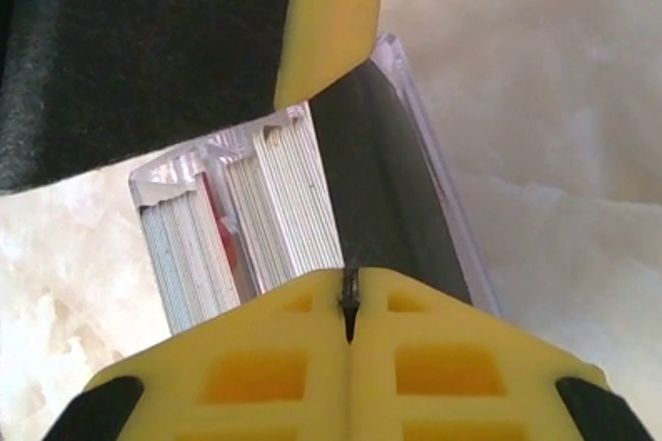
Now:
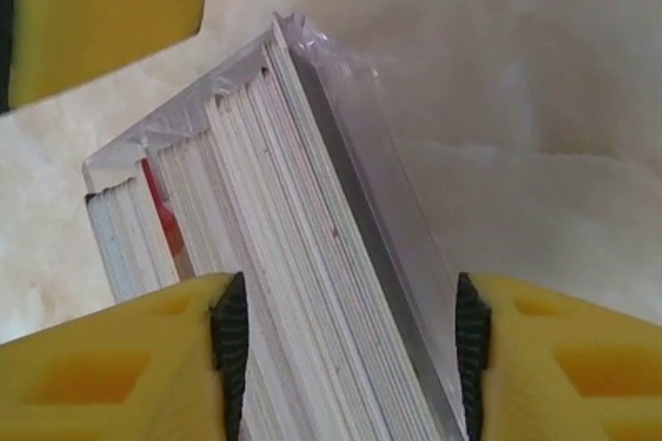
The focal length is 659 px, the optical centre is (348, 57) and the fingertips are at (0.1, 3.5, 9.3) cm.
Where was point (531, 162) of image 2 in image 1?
[595, 208]
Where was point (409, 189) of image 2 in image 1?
[467, 224]
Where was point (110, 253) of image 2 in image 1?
[164, 265]
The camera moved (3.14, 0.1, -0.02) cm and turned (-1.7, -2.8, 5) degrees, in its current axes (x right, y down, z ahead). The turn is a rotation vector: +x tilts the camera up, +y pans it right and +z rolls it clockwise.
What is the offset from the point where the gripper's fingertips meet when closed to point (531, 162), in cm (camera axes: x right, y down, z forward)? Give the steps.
Match in image 1: (595, 208)
Lens distortion: small
With the camera's turn undone = (595, 208) rotated by (1.7, 2.8, -5) degrees = (642, 167)
Disparity in x = 642 - 531 = 111 px
Pixels from centre = 642 - 348 = 294 px
Depth = (focal length * move right - pixels from centre * move ahead) / disparity = (659 * 3.14 - 294 * (-0.02)) / 111 = (2069.26 - (-5.88)) / 111 = 2075.14 / 111 = 18.7 cm
Right of the camera = (x - centre x) * depth / focal length = (531 - 348) * 18.7 / 659 = 5.2 cm
Down from the camera = (y - centre y) * depth / focal length = (162 - 57) * 18.7 / 659 = 3.0 cm
Offset = (right, down, depth) - fingertips = (5.2, 3.0, 18.7) - (0.1, 3.5, 9.3) = (5.1, -0.5, 9.4) cm
Between the fingers? no
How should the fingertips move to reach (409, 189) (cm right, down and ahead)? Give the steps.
Match in image 1: (467, 224)
Lens distortion: small
With the camera's turn undone = (467, 224) rotated by (1.7, 2.8, -5) degrees = (513, 193)
Disparity in x = 513 - 409 = 104 px
Pixels from centre = 513 - 348 = 165 px
Depth = (focal length * move right - pixels from centre * move ahead) / disparity = (659 * 3.14 - 165 * (-0.02)) / 104 = (2069.26 - (-3.3)) / 104 = 2072.56 / 104 = 19.9 cm
Right of the camera = (x - centre x) * depth / focal length = (409 - 348) * 19.9 / 659 = 1.8 cm
Down from the camera = (y - centre y) * depth / focal length = (189 - 57) * 19.9 / 659 = 4.0 cm
Offset = (right, down, depth) - fingertips = (1.8, 4.0, 19.9) - (0.1, 3.5, 9.3) = (1.7, 0.5, 10.6) cm
Between the fingers? no
